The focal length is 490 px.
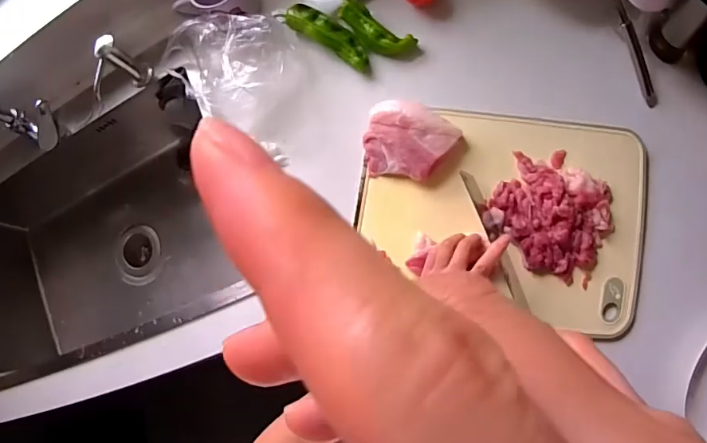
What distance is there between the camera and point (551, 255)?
0.586m

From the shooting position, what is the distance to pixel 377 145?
0.643 metres

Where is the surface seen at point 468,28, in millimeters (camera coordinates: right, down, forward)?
(174, -274, 666)

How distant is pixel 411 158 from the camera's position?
2.045ft

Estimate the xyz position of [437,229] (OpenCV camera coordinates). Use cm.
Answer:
(10.7, 1.1, 62.4)

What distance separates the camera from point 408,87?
0.670 meters

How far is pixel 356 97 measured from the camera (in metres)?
0.684

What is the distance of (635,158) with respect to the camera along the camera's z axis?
1.964ft

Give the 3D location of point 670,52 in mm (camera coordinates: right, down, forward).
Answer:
(488, -226, 596)

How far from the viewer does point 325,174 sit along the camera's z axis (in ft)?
2.203

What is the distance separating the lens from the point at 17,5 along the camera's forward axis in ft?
2.079

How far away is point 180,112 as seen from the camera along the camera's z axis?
79.3 centimetres
